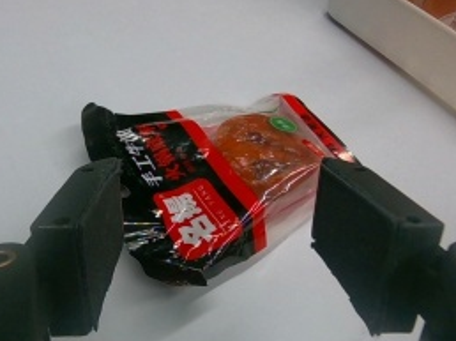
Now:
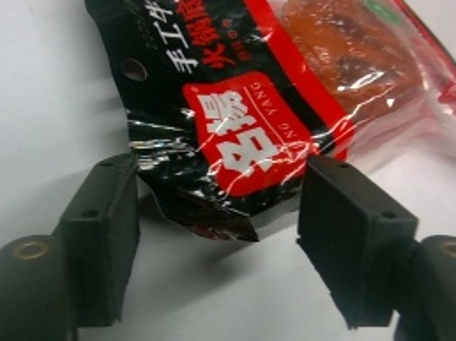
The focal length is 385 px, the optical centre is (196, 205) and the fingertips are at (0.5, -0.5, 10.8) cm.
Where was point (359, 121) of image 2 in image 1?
[266, 202]
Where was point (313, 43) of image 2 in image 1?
[235, 154]
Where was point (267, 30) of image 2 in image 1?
[205, 150]
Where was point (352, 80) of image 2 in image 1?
[263, 175]
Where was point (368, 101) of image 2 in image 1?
[273, 188]
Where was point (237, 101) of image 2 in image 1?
[189, 199]
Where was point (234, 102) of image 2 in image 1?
[187, 200]
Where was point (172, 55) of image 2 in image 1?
[145, 176]
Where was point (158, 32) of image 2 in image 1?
[135, 163]
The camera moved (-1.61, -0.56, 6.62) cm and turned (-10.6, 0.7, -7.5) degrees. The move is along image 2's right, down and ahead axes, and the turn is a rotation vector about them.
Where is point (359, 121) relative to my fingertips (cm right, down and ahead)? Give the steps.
In image 1: (266, 202)
Lens distortion: small
Corrected for the turn = (266, 202) rotated by (10.6, -0.7, 7.5) degrees = (267, 139)
Disparity in x = 267 − 359 = -92 px
Pixels from centre = 267 − 196 = 71 px
Depth = (focal length × move right − pixels from centre × move ahead) / disparity = (385 × (-1.61) − 71 × 6.62) / (-92) = (-619.85 − 470.02) / (-92) = -1089.87 / (-92) = 11.8 cm
Right of the camera = (x − centre x) × depth / focal length = (359 − 196) × 11.8 / 385 = 5.0 cm
Down from the camera = (y − centre y) × depth / focal length = (121 − 205) × 11.8 / 385 = -2.6 cm
From the fingertips = (right, down, depth) − fingertips = (5.0, -2.6, 11.8) − (0.5, -0.5, 10.8) = (4.5, -2.1, 1.0) cm
Between the fingers? no
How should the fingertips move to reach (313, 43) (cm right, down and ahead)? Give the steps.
In image 1: (235, 154)
Lens distortion: small
Corrected for the turn = (235, 154) rotated by (10.6, -0.7, 7.5) degrees = (243, 85)
Disparity in x = 243 − 313 = -70 px
Pixels from centre = 243 − 196 = 47 px
Depth = (focal length × move right − pixels from centre × move ahead) / disparity = (385 × (-1.61) − 47 × 6.62) / (-70) = (-619.85 − 311.14) / (-70) = -930.99 / (-70) = 13.3 cm
Right of the camera = (x − centre x) × depth / focal length = (313 − 196) × 13.3 / 385 = 4.0 cm
Down from the camera = (y − centre y) × depth / focal length = (43 − 205) × 13.3 / 385 = -5.6 cm
From the fingertips = (right, down, depth) − fingertips = (4.0, -5.6, 13.3) − (0.5, -0.5, 10.8) = (3.5, -5.1, 2.5) cm
Between the fingers? no
